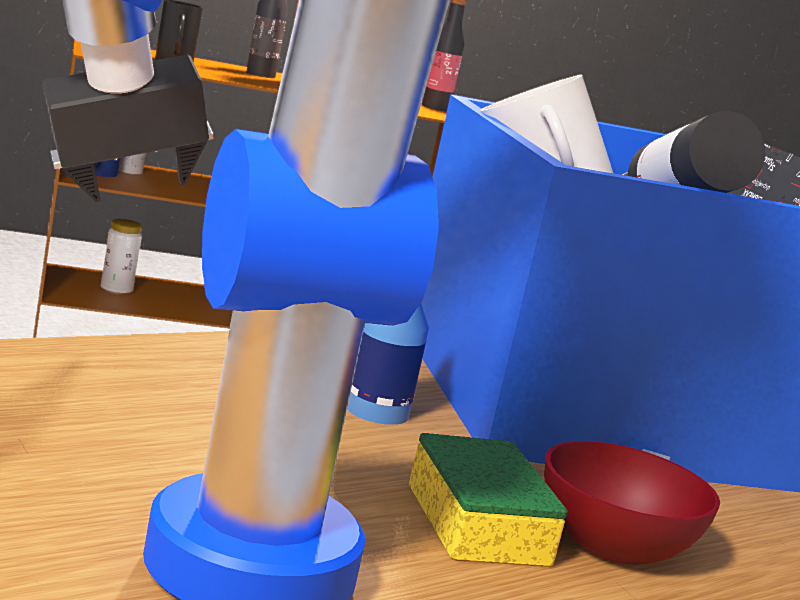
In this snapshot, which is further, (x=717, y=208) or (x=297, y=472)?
(x=717, y=208)

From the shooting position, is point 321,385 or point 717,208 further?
point 717,208

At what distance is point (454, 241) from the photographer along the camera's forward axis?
112.7cm

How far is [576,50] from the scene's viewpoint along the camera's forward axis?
4.017 meters

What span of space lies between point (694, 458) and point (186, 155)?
493 mm

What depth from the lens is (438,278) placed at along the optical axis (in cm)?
115.8

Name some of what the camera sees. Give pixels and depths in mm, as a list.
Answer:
- sponge (486, 501): 804 mm
- bowl (630, 490): 915 mm

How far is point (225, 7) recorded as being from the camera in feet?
12.328

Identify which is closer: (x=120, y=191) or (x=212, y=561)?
(x=212, y=561)

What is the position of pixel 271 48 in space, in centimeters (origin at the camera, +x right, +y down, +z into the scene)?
(-25.3, -49.5, 263.6)

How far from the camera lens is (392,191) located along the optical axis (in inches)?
26.09

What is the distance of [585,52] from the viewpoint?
13.205 feet

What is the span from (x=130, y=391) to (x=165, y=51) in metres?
1.691

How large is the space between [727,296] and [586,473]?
179mm

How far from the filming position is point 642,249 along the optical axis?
955mm

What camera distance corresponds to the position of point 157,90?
1082mm

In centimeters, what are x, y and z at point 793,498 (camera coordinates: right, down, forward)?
(30.3, 15.3, 103.2)

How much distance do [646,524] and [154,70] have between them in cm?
56.0
